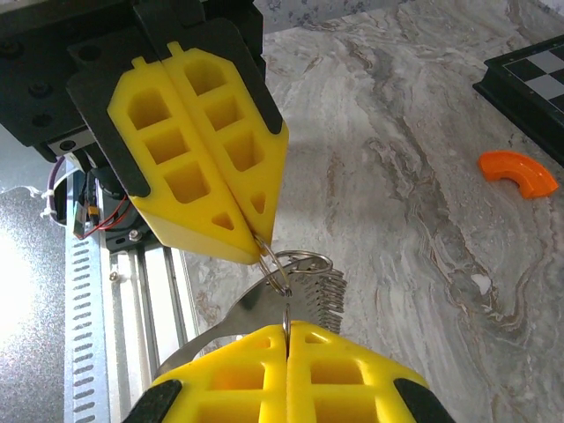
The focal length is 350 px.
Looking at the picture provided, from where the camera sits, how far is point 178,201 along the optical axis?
104 mm

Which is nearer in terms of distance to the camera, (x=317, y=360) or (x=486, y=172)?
(x=317, y=360)

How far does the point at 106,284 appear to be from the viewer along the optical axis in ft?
1.221

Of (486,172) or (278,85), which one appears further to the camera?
(278,85)

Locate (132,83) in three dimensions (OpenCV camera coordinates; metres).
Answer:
(-0.043, -0.037, 0.097)

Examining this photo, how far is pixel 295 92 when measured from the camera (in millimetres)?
525

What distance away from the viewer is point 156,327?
0.346 meters

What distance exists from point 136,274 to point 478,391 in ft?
1.167

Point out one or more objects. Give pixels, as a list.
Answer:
- keyring (299, 262)
- keys (287, 291)

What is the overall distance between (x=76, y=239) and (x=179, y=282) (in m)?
0.144

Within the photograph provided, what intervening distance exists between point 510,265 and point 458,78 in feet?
1.025

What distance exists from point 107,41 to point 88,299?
33.6cm

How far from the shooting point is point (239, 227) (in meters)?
0.101

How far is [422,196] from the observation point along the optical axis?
0.415 meters

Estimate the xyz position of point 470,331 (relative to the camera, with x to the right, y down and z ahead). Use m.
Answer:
(0.181, 0.116, 0.330)

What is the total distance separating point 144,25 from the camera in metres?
0.100

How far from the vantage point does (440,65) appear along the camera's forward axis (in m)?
0.548

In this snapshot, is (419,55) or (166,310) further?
(419,55)
